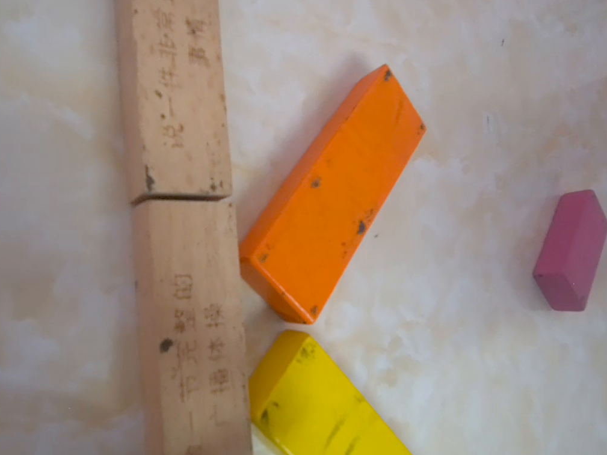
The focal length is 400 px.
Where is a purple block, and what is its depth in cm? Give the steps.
Location: (565, 265)
Edges: (553, 309), (589, 189)
Span in pixels = sqrt((589 - 553)^2 + (309 - 189)^2) = 125 px
Actual span ≈ 6.6 cm
Depth = focal length * actual span / span in pixels = 400 * 6.6 / 125 = 21.1 cm
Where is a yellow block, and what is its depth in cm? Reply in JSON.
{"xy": [313, 412], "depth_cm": 11.7}
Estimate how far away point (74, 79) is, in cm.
10.3
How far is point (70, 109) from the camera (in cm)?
10.2
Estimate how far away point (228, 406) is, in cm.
10.4
